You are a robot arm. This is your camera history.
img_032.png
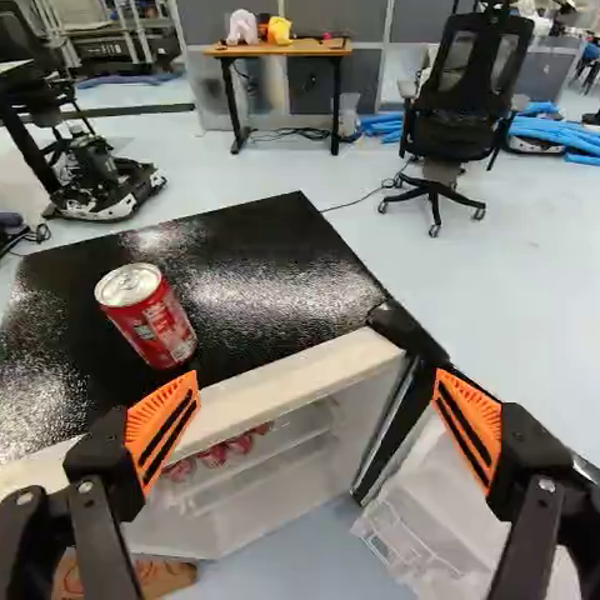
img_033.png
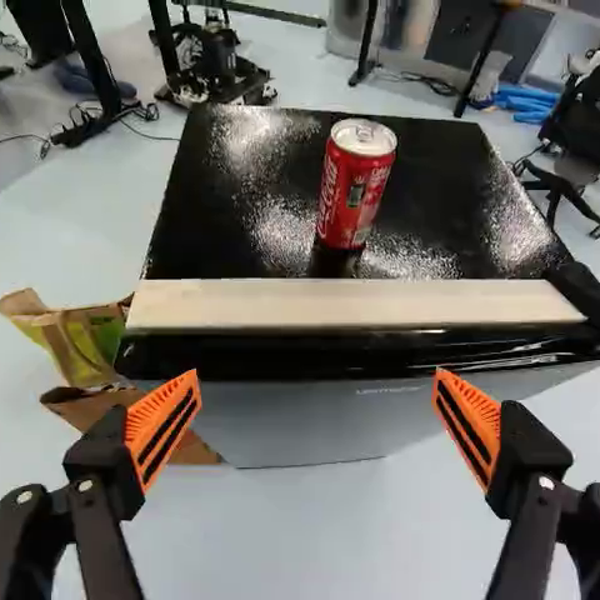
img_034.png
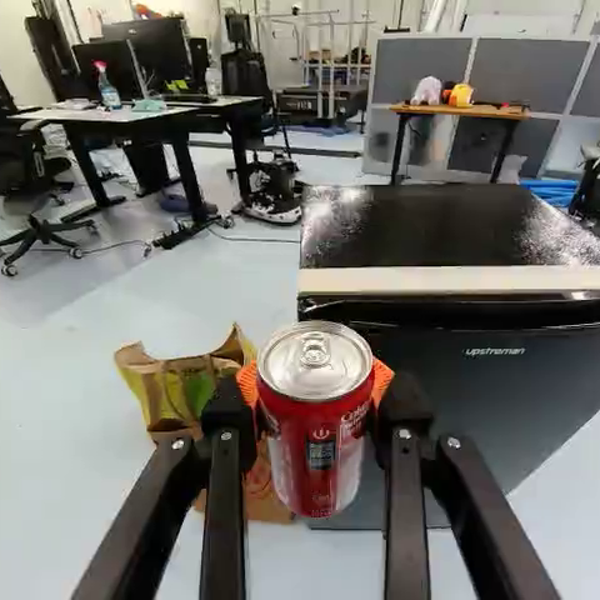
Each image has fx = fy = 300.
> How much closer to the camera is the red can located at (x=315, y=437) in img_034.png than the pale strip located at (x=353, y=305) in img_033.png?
134 mm
